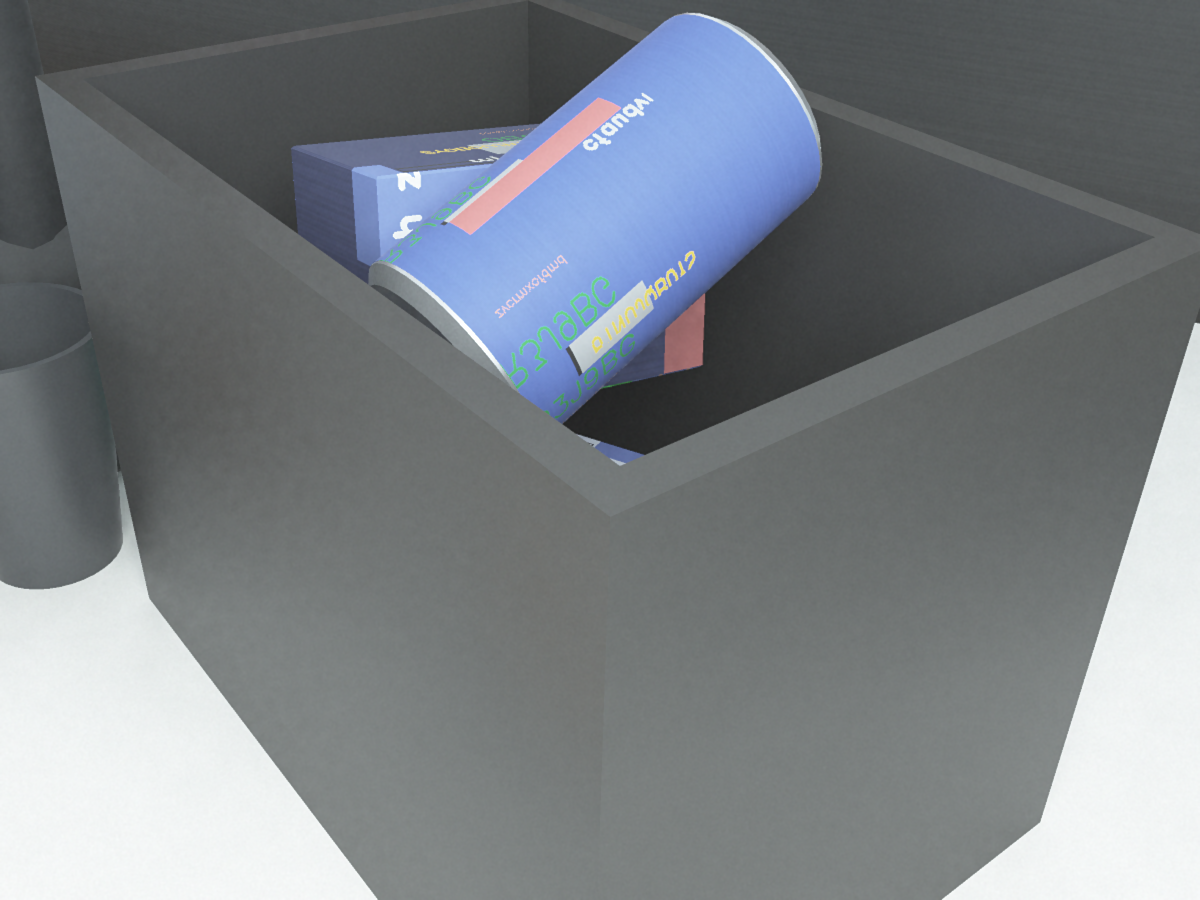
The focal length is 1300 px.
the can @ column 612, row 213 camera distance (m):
0.334
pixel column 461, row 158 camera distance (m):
0.392
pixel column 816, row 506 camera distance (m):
0.268
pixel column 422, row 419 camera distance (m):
0.275
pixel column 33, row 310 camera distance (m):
0.544
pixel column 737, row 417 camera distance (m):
0.256
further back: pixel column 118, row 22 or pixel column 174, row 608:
pixel column 118, row 22
